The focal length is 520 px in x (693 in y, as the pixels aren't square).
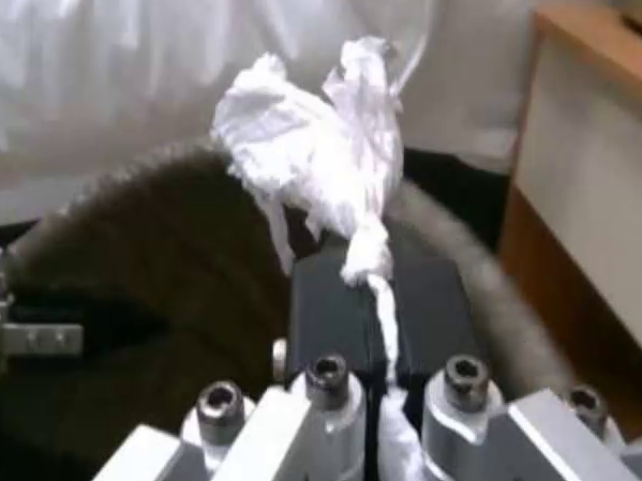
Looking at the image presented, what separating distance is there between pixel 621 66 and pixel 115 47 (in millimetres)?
490

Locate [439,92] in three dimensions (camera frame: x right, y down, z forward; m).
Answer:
(0.141, -0.133, 0.620)

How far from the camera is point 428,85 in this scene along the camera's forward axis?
2.007 ft

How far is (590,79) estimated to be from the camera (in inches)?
20.27

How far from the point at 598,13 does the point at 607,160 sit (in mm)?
152

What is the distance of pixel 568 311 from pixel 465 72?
0.334m

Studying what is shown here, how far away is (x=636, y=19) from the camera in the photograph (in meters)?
0.523

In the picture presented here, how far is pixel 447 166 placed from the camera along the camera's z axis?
0.675 meters

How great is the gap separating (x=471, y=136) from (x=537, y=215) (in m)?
0.130

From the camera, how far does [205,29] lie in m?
0.541

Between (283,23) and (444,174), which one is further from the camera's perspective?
(444,174)

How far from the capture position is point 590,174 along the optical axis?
525 millimetres

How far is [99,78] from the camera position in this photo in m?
0.550

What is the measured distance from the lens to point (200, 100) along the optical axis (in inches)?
22.06

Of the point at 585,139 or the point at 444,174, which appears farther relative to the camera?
the point at 444,174

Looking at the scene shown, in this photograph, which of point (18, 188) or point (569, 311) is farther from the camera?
point (569, 311)

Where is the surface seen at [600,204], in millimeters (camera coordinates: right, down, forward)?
(276, -27, 511)

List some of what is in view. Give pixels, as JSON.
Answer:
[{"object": "crumpled white tissue", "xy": [319, 143]}]
